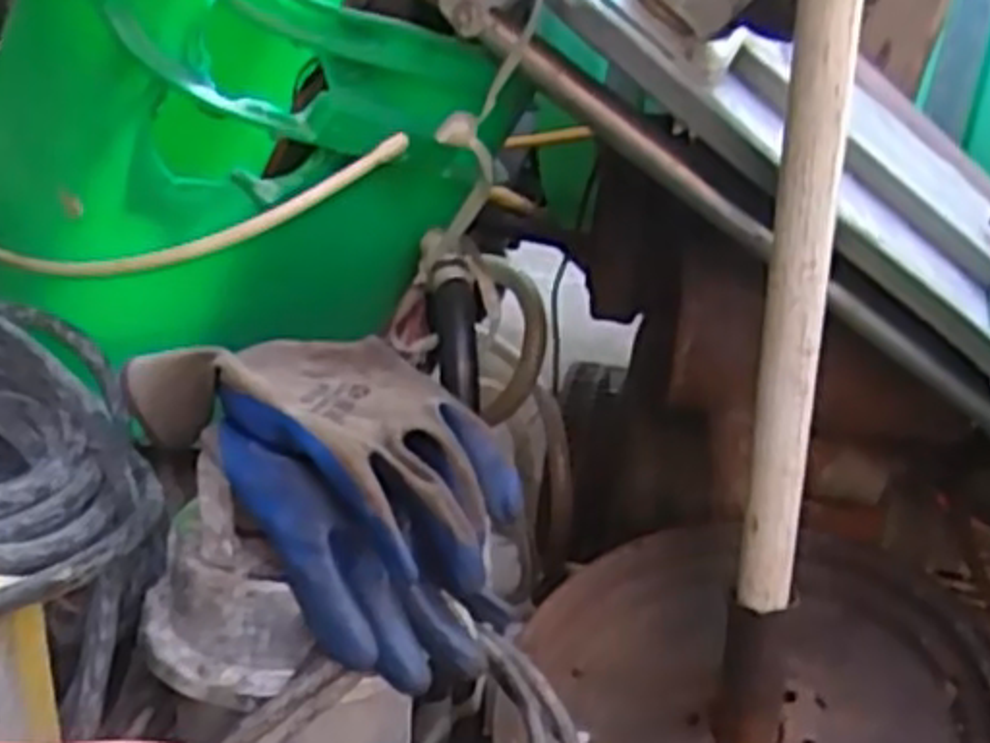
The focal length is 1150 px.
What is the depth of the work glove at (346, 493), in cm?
53.9
